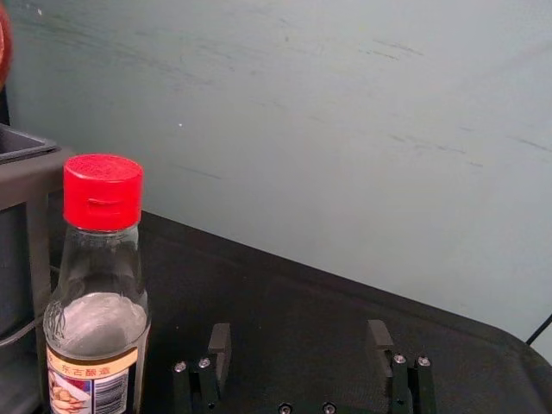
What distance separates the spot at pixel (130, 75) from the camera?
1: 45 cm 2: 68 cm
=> 2: 68 cm
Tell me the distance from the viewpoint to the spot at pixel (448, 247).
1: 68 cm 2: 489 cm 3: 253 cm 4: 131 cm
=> 1: 68 cm
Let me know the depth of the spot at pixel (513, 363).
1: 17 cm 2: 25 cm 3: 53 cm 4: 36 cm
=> 4: 36 cm
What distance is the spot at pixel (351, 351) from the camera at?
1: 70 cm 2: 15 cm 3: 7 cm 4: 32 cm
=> 4: 32 cm
